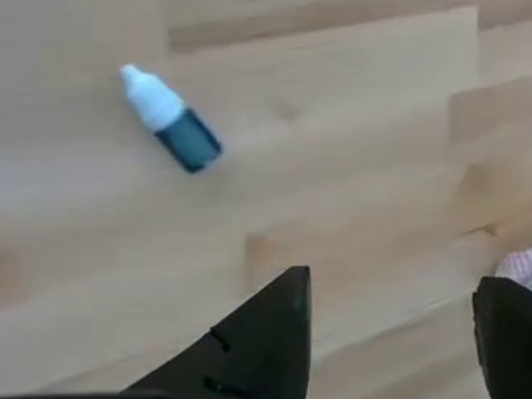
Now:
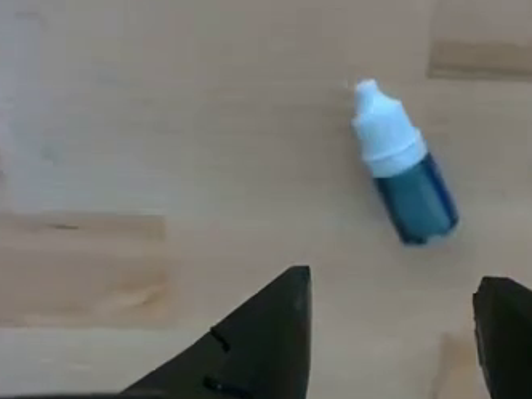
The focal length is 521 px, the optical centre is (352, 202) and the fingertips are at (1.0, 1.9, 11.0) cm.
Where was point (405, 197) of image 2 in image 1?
[180, 140]
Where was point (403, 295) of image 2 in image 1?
[200, 213]
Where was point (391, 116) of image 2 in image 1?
[152, 85]
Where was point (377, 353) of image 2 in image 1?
[196, 262]
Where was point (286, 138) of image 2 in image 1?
[77, 120]
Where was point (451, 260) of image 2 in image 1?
[226, 177]
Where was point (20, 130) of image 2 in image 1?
out of view
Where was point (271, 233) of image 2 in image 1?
[86, 195]
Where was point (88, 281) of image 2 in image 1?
out of view
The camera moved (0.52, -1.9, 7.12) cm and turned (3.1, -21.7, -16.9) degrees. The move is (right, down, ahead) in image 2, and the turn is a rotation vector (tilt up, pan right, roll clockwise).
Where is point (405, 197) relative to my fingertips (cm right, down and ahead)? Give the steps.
In image 1: (180, 140)
Lens distortion: small
With the camera's turn undone = (180, 140) rotated by (-3.1, 21.7, 16.9) degrees = (401, 154)
Shift in y = 154 - 197 = -43 px
Pixels from centre = 154 - 202 = -48 px
Depth = (focal length * move down - pixels from centre * move ahead) / shift = (521 * (-1.9) - (-48) * 7.12) / (-43) = (-989.9 - (-341.76)) / (-43) = -648.14 / (-43) = 15.1 cm
Right of the camera = (x - centre x) * depth / focal length = (405 - 352) * 15.1 / 521 = 1.5 cm
Down from the camera = (y - centre y) * depth / focal length = (197 - 202) * 15.1 / 521 = -0.1 cm
From the fingertips = (right, down, depth) - fingertips = (1.5, -0.1, 15.1) - (1.0, 1.9, 11.0) = (0.5, -2.0, 4.1) cm
Would the fingertips close on that exact spot? no
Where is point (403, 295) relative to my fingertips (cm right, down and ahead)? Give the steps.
In image 1: (200, 213)
Lens distortion: small
With the camera's turn undone = (200, 213) rotated by (-3.1, 21.7, 16.9) degrees = (398, 226)
Shift in y = 226 - 295 = -69 px
Pixels from centre = 226 - 202 = 24 px
Depth = (focal length * move down - pixels from centre * move ahead) / shift = (521 * (-1.9) - 24 * 7.12) / (-69) = (-989.9 - 170.88) / (-69) = -1160.78 / (-69) = 16.8 cm
Right of the camera = (x - centre x) * depth / focal length = (403 - 352) * 16.8 / 521 = 1.6 cm
Down from the camera = (y - centre y) * depth / focal length = (295 - 202) * 16.8 / 521 = 3.0 cm
From the fingertips = (right, down, depth) - fingertips = (1.6, 3.0, 16.8) - (1.0, 1.9, 11.0) = (0.6, 1.1, 5.8) cm
Would the fingertips close on that exact spot? no
